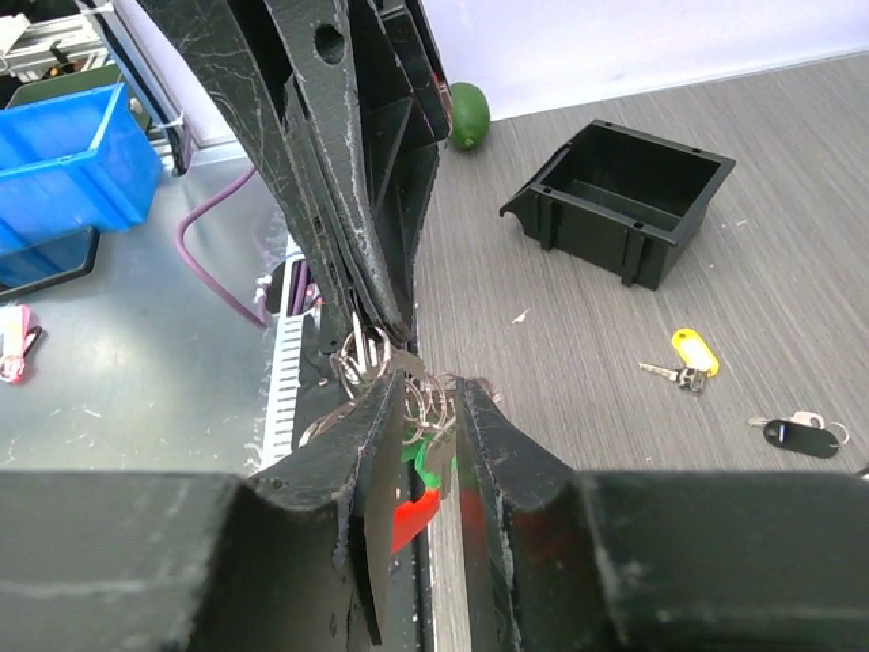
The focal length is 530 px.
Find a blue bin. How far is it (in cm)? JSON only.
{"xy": [68, 163], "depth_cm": 57.6}
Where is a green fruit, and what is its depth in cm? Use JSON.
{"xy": [465, 112], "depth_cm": 61.8}
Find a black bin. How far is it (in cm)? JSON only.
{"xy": [618, 197], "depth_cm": 56.8}
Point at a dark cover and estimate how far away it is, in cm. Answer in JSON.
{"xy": [797, 435], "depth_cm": 39.4}
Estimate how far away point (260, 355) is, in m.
0.52
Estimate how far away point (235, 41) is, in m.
0.14
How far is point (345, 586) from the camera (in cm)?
6.4
